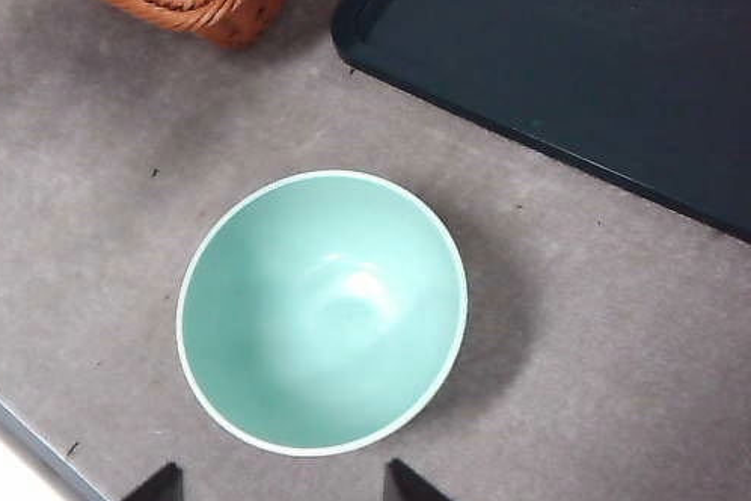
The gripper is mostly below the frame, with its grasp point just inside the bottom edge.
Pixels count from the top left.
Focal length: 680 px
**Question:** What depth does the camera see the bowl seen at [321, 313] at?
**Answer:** 32.9 cm

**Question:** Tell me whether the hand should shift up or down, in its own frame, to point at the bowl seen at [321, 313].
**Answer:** down

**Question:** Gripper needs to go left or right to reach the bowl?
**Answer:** right

